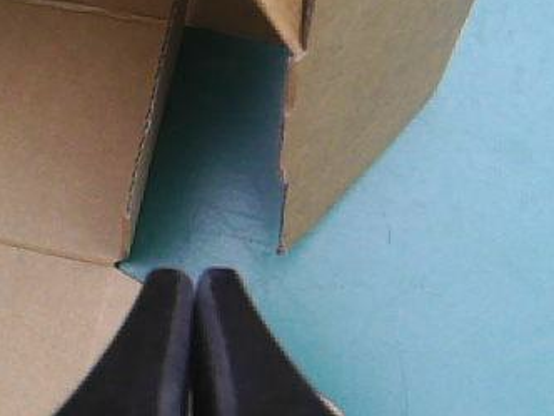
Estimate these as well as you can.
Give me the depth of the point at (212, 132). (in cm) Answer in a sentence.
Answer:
The point at (212, 132) appears at a camera distance of 31.5 centimetres.
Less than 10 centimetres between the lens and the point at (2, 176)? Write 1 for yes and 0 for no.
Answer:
0
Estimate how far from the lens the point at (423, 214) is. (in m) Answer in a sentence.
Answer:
The camera is separated from the point at (423, 214) by 0.312 metres.
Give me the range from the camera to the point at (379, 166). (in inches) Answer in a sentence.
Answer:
Relative to the camera, the point at (379, 166) sits at a depth of 12.4 inches.
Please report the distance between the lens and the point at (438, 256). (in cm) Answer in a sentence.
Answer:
From the lens, the point at (438, 256) is about 30.9 centimetres away.
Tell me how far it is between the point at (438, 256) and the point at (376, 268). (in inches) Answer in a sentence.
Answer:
The estimated distance from the point at (376, 268) to the point at (438, 256) is 0.9 inches.
